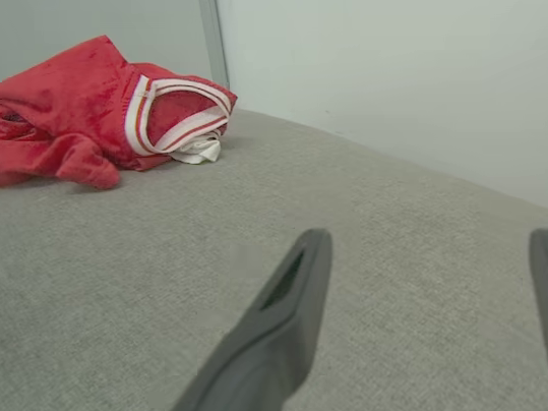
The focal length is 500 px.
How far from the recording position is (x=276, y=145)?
48.8cm

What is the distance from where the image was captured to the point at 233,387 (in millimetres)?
75

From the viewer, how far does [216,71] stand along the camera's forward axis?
0.982 m

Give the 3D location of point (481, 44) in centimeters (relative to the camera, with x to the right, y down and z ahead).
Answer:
(23.3, -18.9, 53.5)

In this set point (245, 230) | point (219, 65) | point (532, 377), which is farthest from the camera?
point (219, 65)

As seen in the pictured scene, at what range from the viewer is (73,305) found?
0.944ft

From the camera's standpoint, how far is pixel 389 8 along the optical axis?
628 millimetres

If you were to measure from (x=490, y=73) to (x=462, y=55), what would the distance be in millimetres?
44

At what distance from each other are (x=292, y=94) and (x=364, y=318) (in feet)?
2.167

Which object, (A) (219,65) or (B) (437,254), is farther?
(A) (219,65)

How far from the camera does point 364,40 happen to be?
68.2cm

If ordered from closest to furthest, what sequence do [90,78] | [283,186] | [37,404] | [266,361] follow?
[266,361] < [37,404] < [283,186] < [90,78]

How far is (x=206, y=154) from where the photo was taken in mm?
447

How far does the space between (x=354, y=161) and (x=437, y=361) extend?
0.879 ft

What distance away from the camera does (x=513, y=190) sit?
55.5 centimetres

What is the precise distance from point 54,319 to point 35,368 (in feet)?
0.106

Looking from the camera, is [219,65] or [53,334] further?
[219,65]

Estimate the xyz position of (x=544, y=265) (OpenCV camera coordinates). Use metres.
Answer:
(0.048, 0.011, 0.081)

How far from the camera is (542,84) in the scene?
0.486 metres

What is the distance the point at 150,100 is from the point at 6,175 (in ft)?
0.382

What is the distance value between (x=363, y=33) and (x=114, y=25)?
0.401 m

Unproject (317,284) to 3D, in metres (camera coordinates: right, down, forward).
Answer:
(0.008, 0.015, 0.095)

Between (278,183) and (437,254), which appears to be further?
(278,183)
